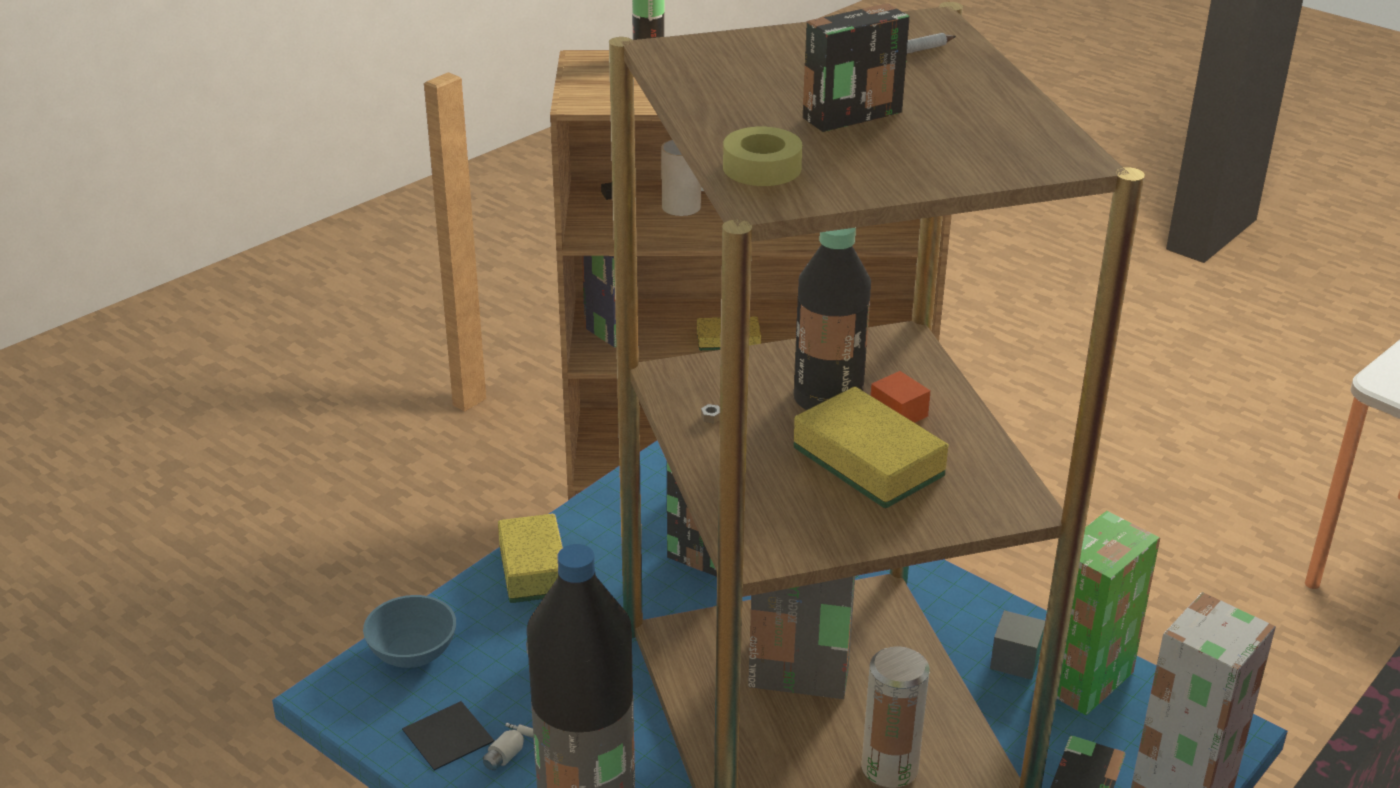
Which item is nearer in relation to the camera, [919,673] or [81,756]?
[919,673]

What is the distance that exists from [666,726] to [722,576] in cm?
39.7

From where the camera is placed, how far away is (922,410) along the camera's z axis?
5.013ft

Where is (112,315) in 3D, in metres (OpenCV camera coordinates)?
(-1.384, -0.185, 4.082)

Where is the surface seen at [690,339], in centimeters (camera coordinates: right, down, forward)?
(-1.7, -9.7, 308.6)

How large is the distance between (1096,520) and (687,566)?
45.3 centimetres

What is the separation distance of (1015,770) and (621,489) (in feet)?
1.497

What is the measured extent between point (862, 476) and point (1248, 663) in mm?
362

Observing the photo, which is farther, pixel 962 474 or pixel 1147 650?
pixel 1147 650

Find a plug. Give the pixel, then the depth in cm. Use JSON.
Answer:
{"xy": [503, 749], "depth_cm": 162.4}

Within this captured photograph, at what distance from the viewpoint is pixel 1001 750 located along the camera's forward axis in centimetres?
163.8

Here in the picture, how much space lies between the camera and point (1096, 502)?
11.525 feet

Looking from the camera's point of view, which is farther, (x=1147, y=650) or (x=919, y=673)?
(x=1147, y=650)

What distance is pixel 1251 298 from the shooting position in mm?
4177

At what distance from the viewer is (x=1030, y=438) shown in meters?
3.695

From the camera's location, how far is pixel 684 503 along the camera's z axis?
6.010ft

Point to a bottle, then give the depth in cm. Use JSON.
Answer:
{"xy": [831, 321], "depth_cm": 148.3}

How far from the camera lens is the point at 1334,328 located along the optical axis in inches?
160.11

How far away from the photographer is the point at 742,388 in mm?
1231
